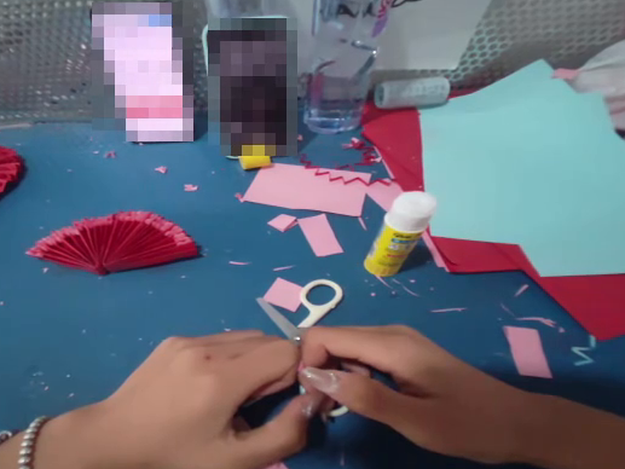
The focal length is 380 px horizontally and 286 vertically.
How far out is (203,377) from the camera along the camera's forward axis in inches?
6.53

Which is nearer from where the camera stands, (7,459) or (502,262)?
(7,459)

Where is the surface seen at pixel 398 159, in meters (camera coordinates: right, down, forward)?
(0.082, -0.099, 0.395)

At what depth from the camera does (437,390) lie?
0.575 feet

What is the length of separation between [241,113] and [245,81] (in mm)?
40

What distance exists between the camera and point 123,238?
0.281m

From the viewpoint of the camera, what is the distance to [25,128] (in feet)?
1.355

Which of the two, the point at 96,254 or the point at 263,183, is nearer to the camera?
the point at 96,254

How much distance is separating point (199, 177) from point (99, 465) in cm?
29.6

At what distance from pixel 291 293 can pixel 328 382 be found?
0.341 ft

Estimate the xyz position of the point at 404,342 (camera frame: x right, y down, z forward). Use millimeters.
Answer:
(42, 68, 192)

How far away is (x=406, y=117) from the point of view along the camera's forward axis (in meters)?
0.449

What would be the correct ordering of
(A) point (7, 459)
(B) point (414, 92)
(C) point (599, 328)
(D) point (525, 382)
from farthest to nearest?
(B) point (414, 92) > (C) point (599, 328) > (D) point (525, 382) > (A) point (7, 459)

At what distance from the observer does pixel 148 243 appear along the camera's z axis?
0.280 m

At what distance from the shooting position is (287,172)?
37.5 cm

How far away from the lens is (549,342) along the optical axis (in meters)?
0.270

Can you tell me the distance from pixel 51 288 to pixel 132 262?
0.068 meters

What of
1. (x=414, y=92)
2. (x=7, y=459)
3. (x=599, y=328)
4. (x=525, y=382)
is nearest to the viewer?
(x=7, y=459)

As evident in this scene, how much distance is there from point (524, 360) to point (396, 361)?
0.117 meters

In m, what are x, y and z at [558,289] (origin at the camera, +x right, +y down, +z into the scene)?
(0.164, 0.049, 0.297)

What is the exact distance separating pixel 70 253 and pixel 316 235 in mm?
198

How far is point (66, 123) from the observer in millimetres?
425
